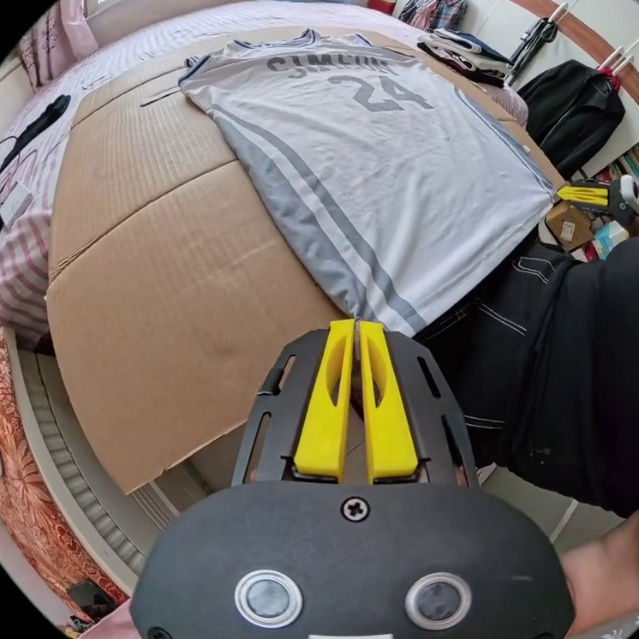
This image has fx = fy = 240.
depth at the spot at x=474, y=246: 24.2 cm.
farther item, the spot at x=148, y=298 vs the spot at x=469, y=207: The spot at x=469, y=207.
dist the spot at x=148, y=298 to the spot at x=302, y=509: 21.4 cm.
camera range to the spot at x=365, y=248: 21.8 cm.
